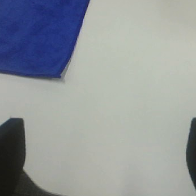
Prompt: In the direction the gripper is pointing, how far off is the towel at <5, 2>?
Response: 0.345 meters.

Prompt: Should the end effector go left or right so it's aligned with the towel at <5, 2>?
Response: Left.

